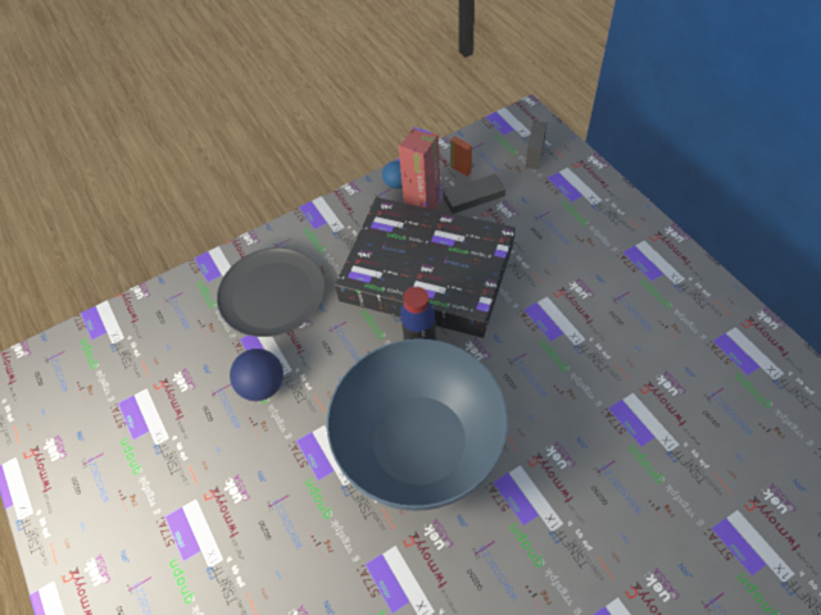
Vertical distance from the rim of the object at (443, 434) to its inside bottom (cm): 7 cm
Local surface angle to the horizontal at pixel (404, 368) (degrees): 51°
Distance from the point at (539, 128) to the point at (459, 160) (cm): 13 cm
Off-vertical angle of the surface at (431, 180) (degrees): 0°
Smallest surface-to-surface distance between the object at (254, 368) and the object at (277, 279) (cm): 4 cm
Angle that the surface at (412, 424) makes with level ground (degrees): 0°
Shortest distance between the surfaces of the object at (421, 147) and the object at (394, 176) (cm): 2 cm
